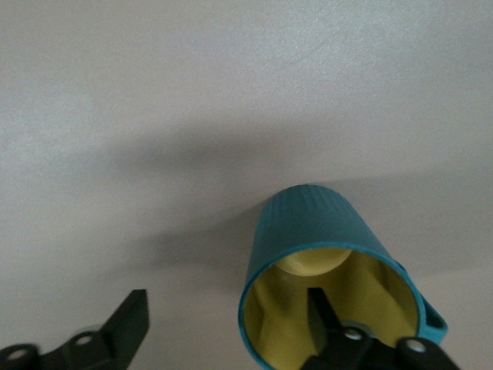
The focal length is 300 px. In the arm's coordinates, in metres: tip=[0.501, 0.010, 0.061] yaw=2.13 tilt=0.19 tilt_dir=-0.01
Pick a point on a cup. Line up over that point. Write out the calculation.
Cup: pixel (323, 254)
Spot straight below the gripper: (242, 238)
Error right in the picture: about 0.062 m
Error up in the picture: about -0.012 m
Picture right, in the arm's axes = (cos(yaw), sin(yaw)) = (cos(2.13), sin(2.13)) = (-0.531, 0.848)
Picture up, in the arm's axes = (-sin(yaw), cos(yaw)) = (-0.848, -0.531)
Move = error right * picture right + error up * picture up = 0.062 * (-0.531, 0.848) + (-0.012) * (-0.848, -0.531) = (-0.023, 0.059) m
Target = tip + move = (0.501, 0.010) + (-0.023, 0.059) = (0.478, 0.069) m
Distance to move = sqrt((-0.023)^2 + 0.059^2) = 0.063 m
Already lined up (within 0.02 m)? 0.063 >= 0.02, so no
